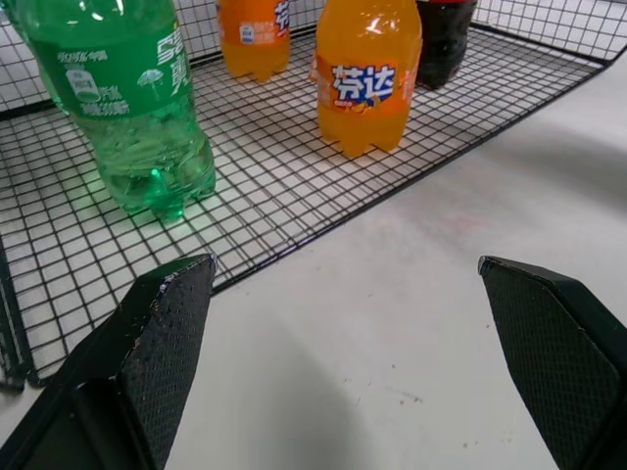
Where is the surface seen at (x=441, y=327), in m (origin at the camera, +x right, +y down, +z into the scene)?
(0.058, 0.042, 0.175)

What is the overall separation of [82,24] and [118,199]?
0.310ft

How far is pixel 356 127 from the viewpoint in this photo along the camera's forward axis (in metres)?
0.252

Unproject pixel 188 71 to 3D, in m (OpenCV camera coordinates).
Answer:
(-0.063, -0.084, 0.195)

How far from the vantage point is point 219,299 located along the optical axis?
0.621 ft

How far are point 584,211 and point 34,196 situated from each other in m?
0.346

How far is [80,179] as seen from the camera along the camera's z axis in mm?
263

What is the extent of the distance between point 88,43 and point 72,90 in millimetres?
24

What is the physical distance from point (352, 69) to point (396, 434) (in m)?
0.190

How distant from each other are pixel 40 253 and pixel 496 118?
327mm

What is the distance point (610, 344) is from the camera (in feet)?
0.202

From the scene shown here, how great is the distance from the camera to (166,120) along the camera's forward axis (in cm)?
19.2

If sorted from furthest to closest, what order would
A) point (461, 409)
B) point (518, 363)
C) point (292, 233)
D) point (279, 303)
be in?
point (292, 233)
point (279, 303)
point (461, 409)
point (518, 363)

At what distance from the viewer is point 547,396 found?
0.245ft

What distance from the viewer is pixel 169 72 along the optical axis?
18.0cm

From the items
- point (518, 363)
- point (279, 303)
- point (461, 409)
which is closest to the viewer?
point (518, 363)

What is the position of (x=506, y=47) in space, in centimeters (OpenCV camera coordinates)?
(20.0, -19.6, 39.7)

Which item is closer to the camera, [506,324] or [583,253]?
[506,324]

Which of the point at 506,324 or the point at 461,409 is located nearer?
the point at 506,324

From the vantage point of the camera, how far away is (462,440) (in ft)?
0.465

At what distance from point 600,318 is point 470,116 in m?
0.274

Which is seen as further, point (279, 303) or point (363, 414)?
point (279, 303)

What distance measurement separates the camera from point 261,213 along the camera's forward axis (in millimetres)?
234
